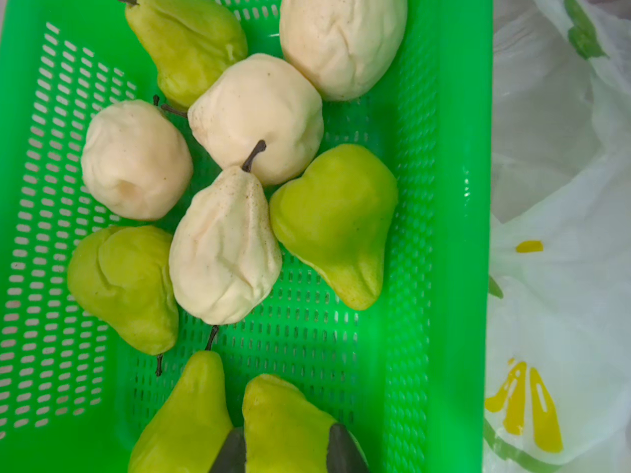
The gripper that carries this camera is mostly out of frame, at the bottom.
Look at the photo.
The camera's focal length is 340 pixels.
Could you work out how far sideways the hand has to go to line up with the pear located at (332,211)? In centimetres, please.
Right: 2.5 centimeters.
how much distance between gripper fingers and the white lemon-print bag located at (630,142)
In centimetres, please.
19.6 centimeters.
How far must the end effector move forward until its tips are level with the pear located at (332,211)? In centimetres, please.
10.4 centimeters.
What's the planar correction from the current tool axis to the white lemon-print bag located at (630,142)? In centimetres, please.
Right: 15.8 centimeters and up: 6.2 centimeters.
